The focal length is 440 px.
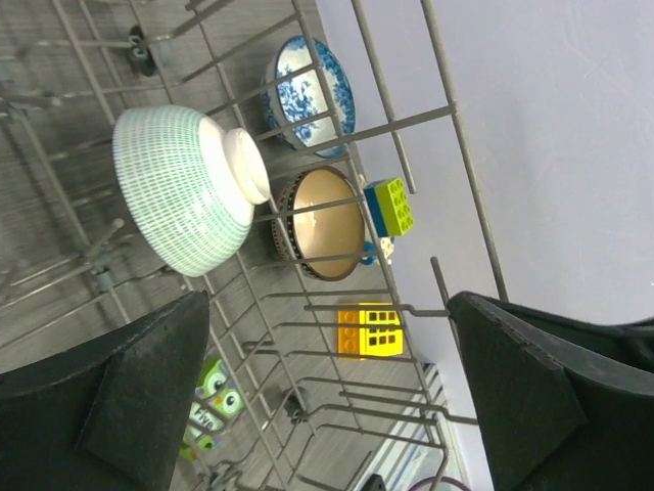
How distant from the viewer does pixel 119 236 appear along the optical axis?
0.324m

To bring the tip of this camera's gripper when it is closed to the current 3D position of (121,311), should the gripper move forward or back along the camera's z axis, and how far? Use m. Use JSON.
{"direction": "forward", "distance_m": 0.169}

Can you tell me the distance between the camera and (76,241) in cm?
30.2

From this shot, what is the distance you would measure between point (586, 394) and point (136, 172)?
226 millimetres

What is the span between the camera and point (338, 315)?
0.519 meters

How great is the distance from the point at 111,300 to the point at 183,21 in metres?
0.242

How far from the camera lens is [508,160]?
51.1 cm

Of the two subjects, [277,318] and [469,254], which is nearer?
[277,318]

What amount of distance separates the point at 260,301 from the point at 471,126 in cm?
31.8

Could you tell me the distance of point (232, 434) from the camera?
0.389 meters

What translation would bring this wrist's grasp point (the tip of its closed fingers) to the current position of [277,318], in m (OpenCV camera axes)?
(-0.051, 0.054, 0.294)

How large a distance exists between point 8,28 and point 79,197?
111 millimetres

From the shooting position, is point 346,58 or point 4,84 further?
point 346,58

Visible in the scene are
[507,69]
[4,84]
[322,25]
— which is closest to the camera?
[4,84]

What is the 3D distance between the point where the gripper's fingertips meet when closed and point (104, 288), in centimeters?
22.4

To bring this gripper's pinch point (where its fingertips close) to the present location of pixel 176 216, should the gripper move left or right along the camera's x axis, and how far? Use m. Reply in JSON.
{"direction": "left", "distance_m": 0.083}

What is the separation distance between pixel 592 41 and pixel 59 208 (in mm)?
487

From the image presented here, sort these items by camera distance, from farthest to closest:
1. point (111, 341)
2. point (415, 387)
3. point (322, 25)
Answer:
point (415, 387) > point (322, 25) > point (111, 341)

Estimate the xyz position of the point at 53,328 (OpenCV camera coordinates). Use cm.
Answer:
(-17.6, 5.4, 28.7)

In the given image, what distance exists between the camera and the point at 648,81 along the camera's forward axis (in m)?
0.409

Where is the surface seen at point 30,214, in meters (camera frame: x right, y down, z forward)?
(-0.187, -0.020, 0.282)

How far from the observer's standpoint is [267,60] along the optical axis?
18.03 inches

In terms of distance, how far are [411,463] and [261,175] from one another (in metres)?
0.507

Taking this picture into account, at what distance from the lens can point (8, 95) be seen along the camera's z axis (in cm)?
27.7

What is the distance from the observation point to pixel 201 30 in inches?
15.34

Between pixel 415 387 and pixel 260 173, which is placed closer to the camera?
pixel 260 173

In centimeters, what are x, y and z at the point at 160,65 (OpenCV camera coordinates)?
(-12.9, -13.9, 34.6)
